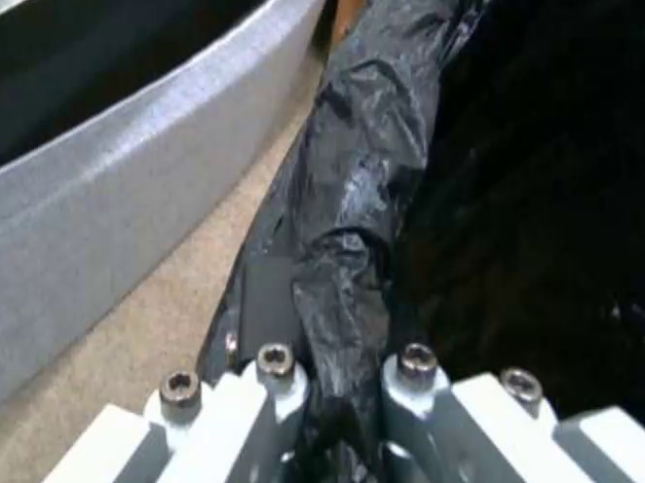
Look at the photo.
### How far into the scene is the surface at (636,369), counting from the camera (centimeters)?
approx. 22.6 centimeters

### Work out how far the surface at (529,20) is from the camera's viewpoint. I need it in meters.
approx. 0.179 meters

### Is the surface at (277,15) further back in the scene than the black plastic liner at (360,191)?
yes

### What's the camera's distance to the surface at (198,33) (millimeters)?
approx. 539 millimeters

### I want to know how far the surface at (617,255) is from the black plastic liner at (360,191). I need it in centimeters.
approx. 15.4 centimeters

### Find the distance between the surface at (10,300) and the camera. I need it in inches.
approx. 15.6 inches

